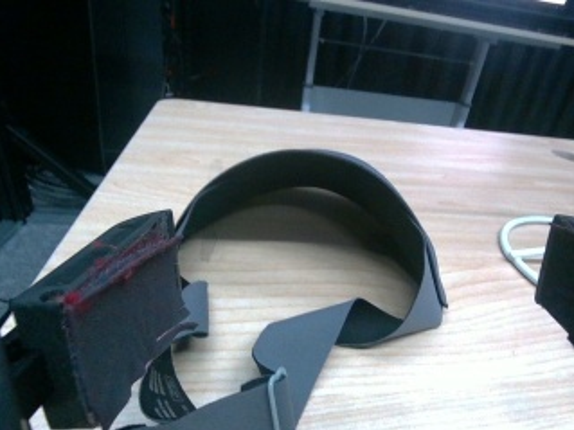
Measure how far the surface at <508, 139> and the surface at <242, 310> are from each other. Use centimeters.
About 51.2 cm.
Is the surface at <492, 51> set back farther from the camera than the surface at <508, 139>?
Yes.
how far away is the surface at <171, 125> from the camera in this shot
Use centimeters.
About 42.7 cm.
What is the direct line distance between the surface at <540, 330> and the surface at <385, 72> in centimeters?
About 199.9 cm.
Depth comparison between the surface at <385, 72> and the surface at <242, 310>: which is farther?
The surface at <385, 72>.
For this image, is the camera closer to the surface at <90, 94> or not, when compared with the surface at <540, 330>?
No.
